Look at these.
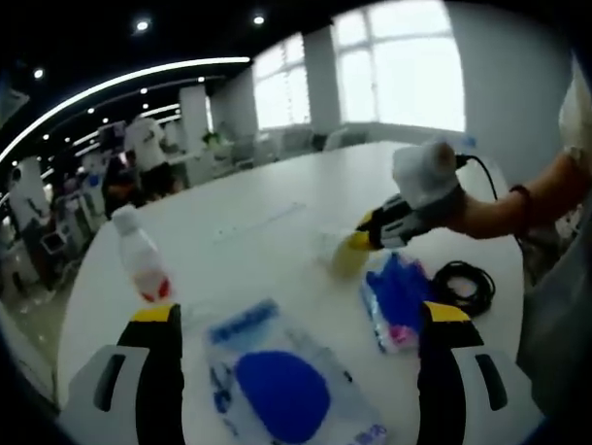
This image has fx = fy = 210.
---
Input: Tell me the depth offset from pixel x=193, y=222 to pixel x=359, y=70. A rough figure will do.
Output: 1.51 m.
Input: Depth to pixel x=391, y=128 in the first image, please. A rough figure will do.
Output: 2.11 m.
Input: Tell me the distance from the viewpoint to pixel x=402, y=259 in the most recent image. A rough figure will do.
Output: 0.27 m.
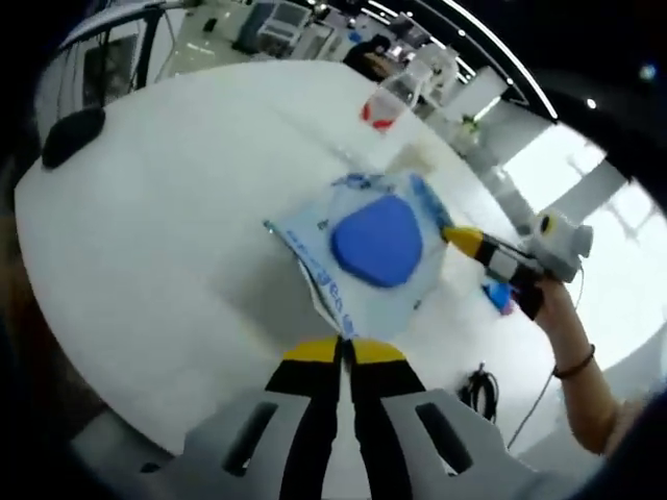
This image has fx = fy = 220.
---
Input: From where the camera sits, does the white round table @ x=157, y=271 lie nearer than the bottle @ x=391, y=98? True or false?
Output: True.
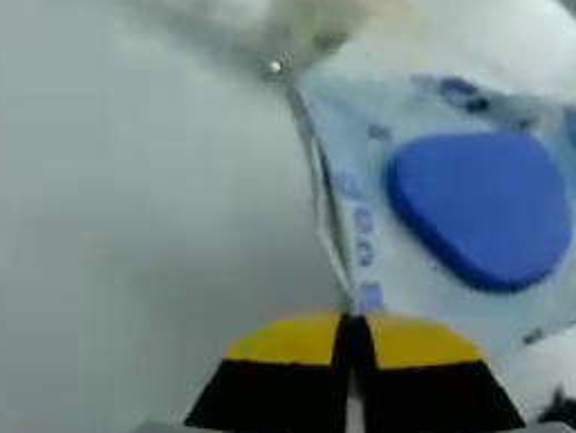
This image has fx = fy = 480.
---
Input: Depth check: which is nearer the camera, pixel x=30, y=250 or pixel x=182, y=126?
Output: Pixel x=30, y=250.
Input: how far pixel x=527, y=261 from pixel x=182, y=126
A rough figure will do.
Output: 0.18 m.
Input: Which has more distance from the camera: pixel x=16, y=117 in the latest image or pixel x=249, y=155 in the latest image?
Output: Pixel x=249, y=155 in the latest image.
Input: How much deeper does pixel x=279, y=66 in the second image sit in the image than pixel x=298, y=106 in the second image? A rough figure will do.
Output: 0.08 m.
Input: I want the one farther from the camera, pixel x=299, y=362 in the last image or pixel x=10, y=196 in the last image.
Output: Pixel x=10, y=196 in the last image.
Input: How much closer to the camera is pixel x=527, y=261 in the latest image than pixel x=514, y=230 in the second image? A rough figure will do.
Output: 0.83 m.
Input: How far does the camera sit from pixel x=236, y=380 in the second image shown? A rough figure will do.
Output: 0.11 m.
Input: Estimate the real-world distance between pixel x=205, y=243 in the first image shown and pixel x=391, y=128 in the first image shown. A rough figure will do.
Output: 2.46 m.
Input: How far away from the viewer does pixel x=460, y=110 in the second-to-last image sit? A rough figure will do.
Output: 3.90 m.
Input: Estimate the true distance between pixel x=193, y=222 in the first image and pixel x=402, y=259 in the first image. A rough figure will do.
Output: 0.52 m.
